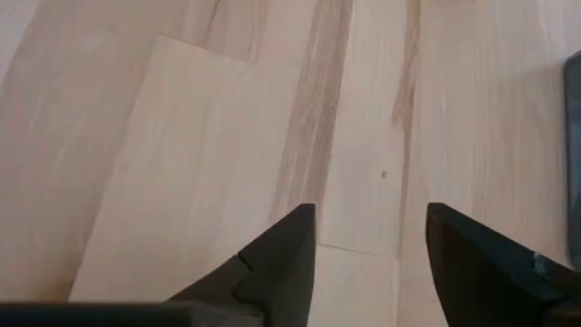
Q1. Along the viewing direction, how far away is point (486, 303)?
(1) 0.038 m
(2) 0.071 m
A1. 2

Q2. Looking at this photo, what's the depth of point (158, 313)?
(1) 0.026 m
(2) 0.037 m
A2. 2

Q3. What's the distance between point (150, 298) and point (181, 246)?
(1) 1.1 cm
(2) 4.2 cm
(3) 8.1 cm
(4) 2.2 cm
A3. 4

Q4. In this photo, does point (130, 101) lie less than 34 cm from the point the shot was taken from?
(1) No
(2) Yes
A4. 2

